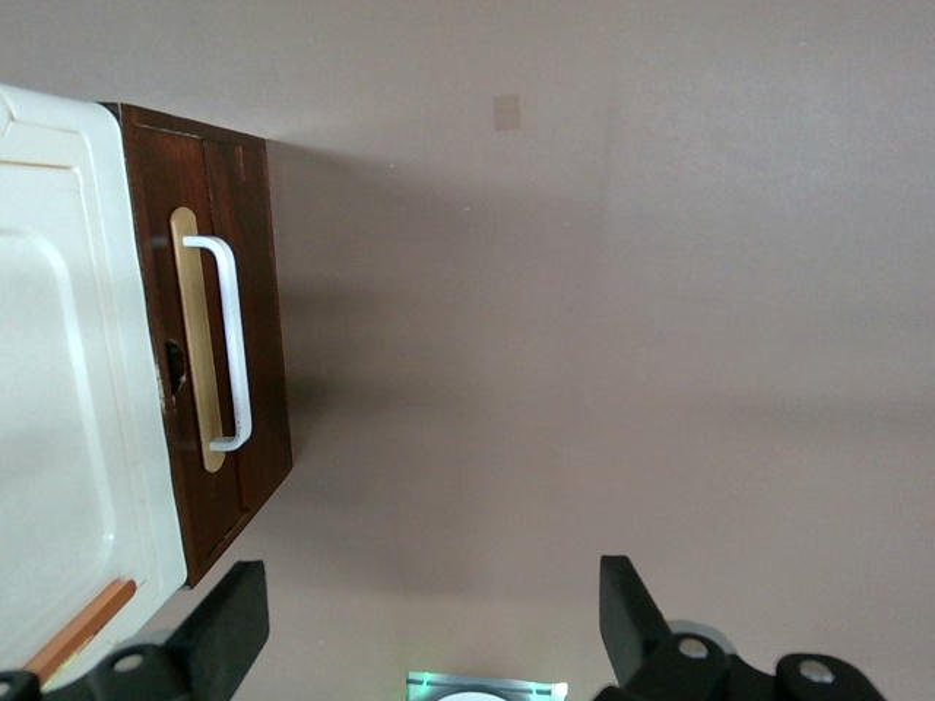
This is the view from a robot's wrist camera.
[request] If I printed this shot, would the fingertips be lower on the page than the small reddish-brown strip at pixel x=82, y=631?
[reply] No.
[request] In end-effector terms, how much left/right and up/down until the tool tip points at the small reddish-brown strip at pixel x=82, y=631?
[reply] 21 centimeters left and 13 centimeters down in the gripper's frame.
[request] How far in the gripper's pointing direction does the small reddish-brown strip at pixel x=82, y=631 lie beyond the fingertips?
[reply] 14 centimeters ahead.
